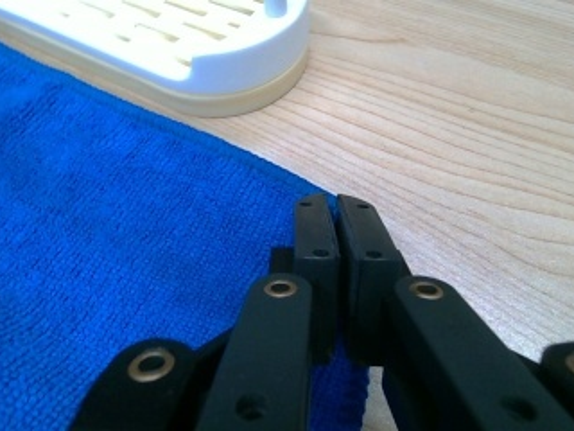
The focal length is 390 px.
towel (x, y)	x=81, y=234
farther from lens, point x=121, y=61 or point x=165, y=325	point x=121, y=61
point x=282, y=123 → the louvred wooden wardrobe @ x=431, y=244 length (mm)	No louvred wooden wardrobe visible
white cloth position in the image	Not in the image
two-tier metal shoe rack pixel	No two-tier metal shoe rack in view
